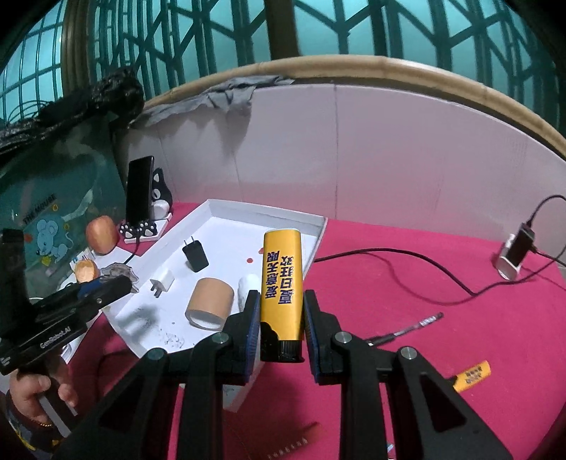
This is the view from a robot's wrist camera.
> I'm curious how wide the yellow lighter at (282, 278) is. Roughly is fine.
Looks like 2 centimeters.
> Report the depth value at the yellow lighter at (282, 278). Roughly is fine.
Looks like 12 centimeters.
